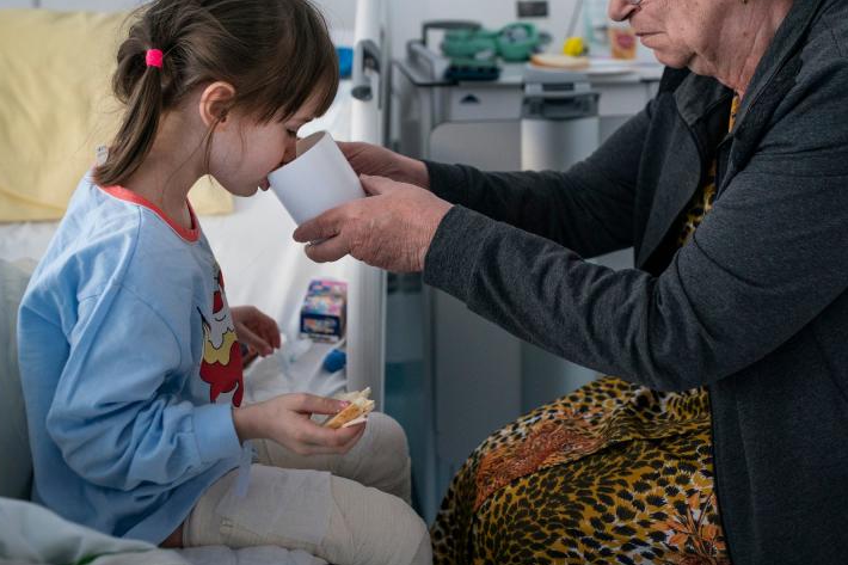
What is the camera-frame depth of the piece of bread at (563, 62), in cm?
190.4
